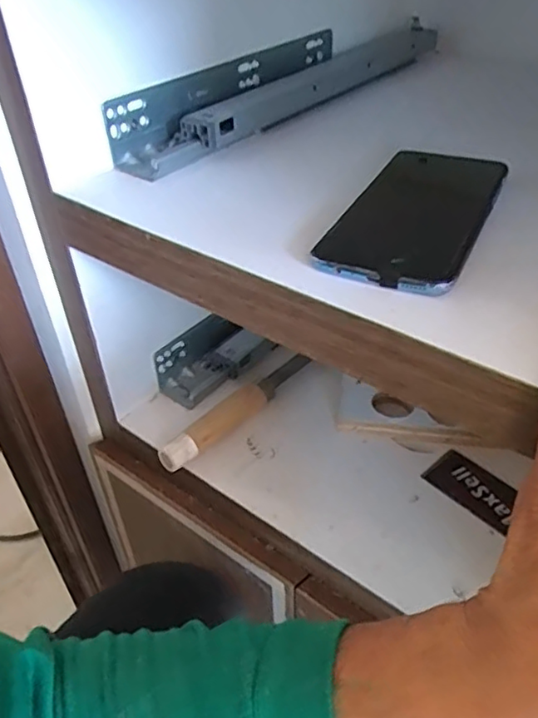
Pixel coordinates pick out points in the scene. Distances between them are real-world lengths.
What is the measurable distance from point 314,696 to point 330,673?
0.45 inches

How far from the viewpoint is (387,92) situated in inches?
20.94

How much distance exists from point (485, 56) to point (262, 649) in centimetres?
59.2

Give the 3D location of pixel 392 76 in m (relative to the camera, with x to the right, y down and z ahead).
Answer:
(0.116, -0.265, 0.547)

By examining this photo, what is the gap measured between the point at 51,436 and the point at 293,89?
0.397m

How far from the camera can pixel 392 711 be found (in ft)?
0.774

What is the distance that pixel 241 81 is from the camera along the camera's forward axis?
0.470 metres

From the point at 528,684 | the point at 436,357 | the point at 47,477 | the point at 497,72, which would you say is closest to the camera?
the point at 528,684

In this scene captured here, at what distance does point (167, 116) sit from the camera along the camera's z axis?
0.425 meters

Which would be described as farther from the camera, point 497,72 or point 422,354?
point 497,72

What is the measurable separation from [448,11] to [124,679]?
0.656m

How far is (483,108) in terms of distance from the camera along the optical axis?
0.571m

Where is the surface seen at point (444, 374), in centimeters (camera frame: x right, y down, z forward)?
(7.6, 0.7, 25.5)

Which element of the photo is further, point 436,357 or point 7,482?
point 7,482

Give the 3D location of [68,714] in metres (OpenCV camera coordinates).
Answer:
(-0.100, 0.177, 0.293)

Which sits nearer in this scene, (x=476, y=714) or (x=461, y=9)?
(x=476, y=714)

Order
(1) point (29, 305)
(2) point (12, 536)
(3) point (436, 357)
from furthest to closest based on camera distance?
(2) point (12, 536) > (1) point (29, 305) > (3) point (436, 357)

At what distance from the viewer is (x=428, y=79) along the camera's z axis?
568 mm

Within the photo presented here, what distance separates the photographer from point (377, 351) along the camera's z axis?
0.273 metres

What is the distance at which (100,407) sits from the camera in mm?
526

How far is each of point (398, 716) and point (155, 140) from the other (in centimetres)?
38.6

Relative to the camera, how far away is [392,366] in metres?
0.272

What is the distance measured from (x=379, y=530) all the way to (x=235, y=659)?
0.584ft
